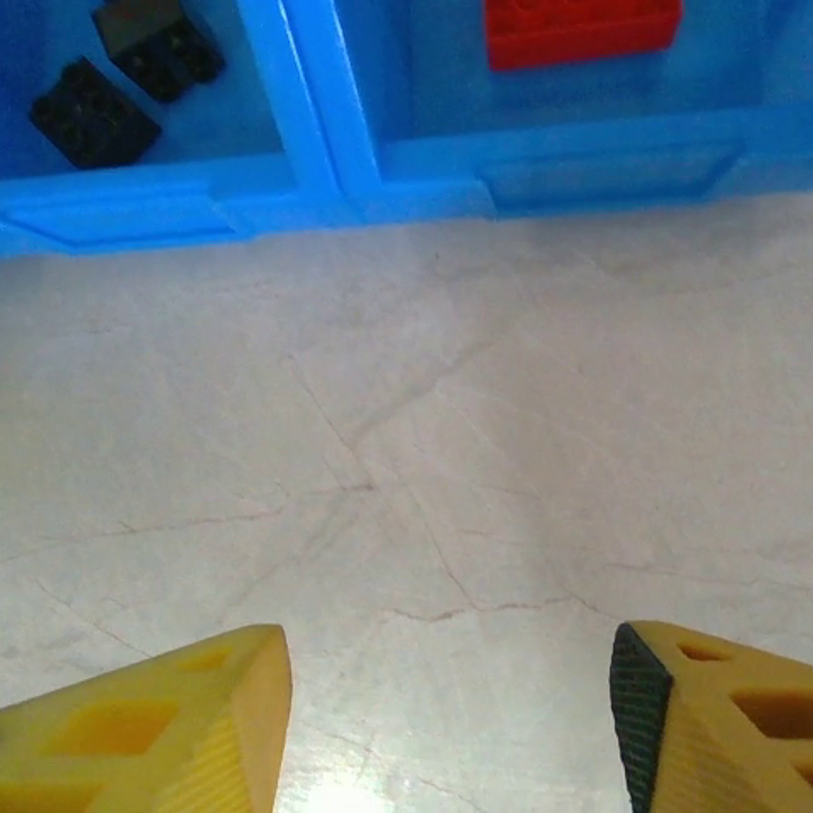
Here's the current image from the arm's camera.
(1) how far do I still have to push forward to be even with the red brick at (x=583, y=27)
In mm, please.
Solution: Approximately 185 millimeters.
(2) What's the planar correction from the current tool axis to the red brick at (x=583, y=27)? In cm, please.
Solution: Move the gripper 4.5 centimeters right and 8.9 centimeters up.
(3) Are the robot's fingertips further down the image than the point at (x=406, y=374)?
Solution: Yes.
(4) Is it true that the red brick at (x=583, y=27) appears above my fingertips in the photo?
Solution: Yes.
